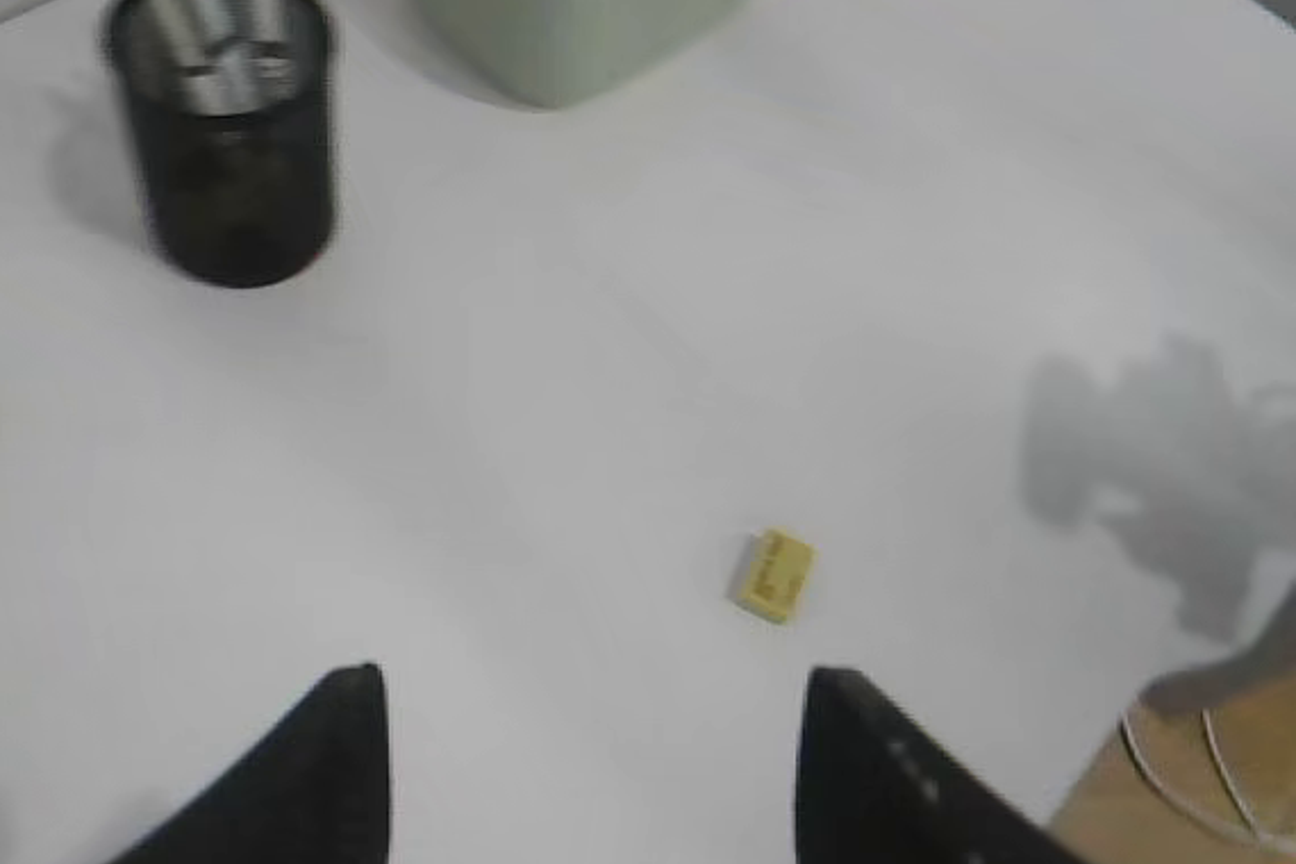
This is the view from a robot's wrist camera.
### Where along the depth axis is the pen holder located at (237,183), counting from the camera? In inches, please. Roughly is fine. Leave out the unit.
17

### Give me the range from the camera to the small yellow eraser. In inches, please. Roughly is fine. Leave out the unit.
17

